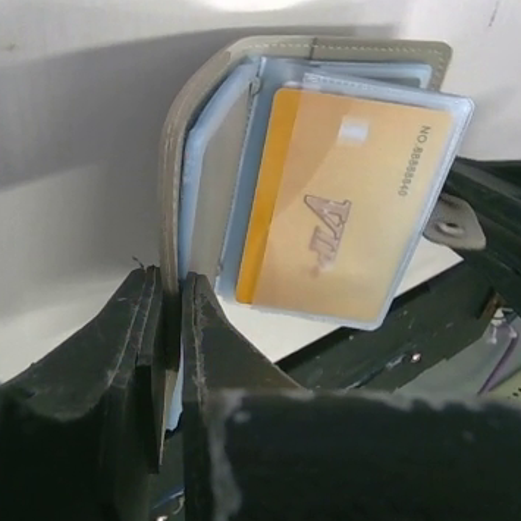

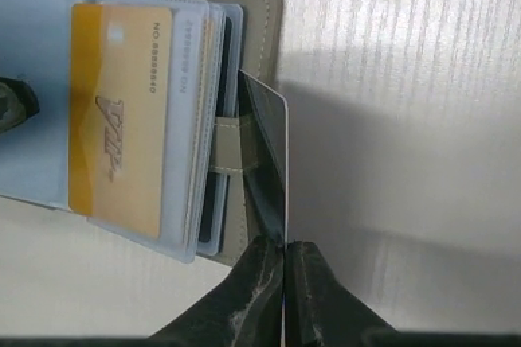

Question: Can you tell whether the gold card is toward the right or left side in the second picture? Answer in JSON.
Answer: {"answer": "left"}

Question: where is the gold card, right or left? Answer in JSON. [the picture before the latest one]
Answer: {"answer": "right"}

